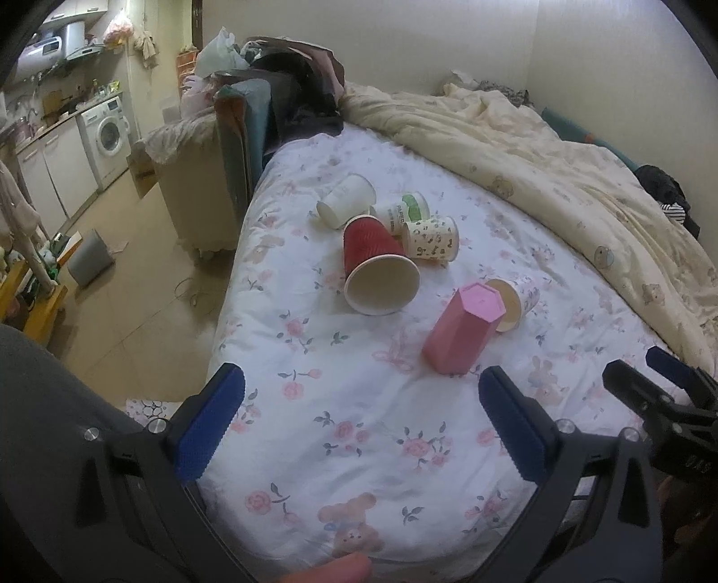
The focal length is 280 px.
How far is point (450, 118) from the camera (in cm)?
77.4
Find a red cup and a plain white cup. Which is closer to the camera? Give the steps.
Red cup: pixel (382, 278), depth ≈ 31.1 cm
Plain white cup: pixel (350, 199), depth ≈ 41.9 cm
Comparison: 31.1 < 41.9
Closer: red cup
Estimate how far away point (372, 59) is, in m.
1.178
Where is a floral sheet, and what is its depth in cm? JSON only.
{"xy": [348, 448], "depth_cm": 22.3}
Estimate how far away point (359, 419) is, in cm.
24.3
